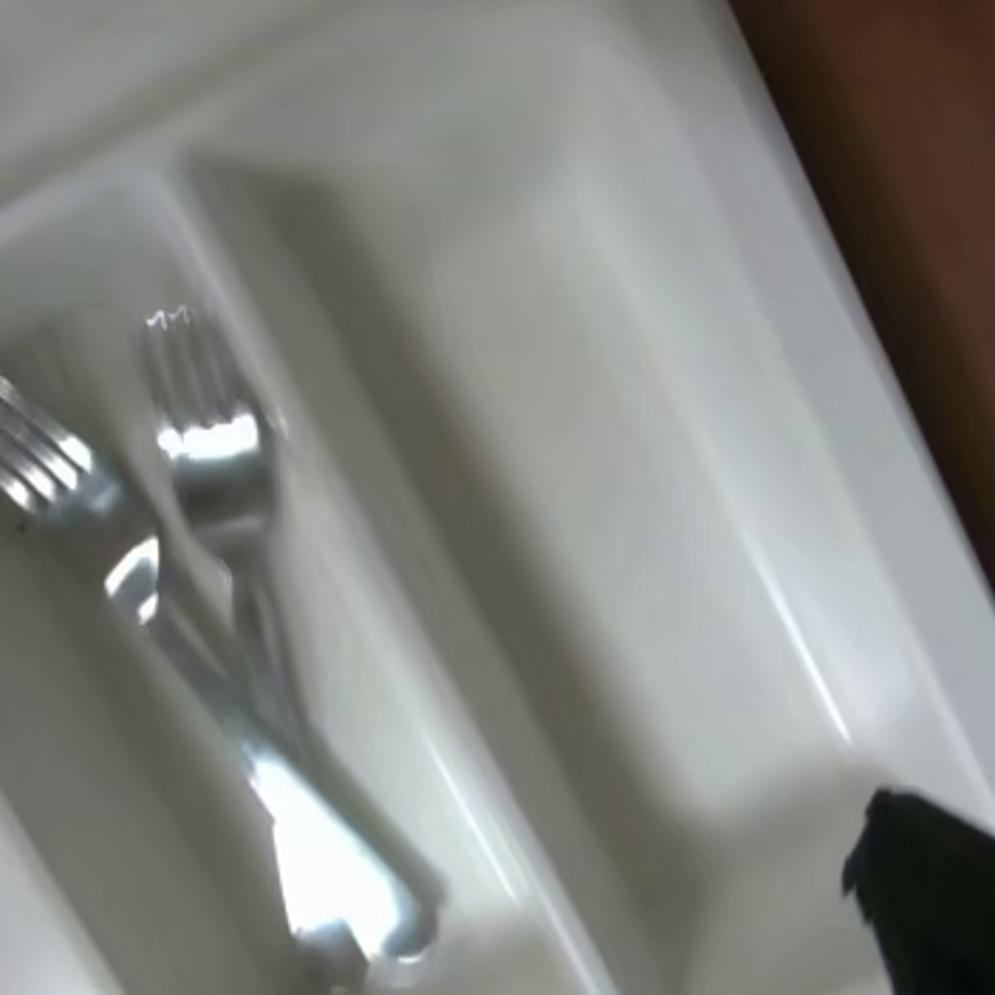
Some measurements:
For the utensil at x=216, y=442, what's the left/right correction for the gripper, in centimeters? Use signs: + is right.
-5.5
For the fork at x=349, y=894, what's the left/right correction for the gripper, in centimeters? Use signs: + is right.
-1.9
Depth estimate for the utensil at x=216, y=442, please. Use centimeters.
25.1
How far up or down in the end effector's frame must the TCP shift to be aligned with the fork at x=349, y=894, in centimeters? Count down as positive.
14.1
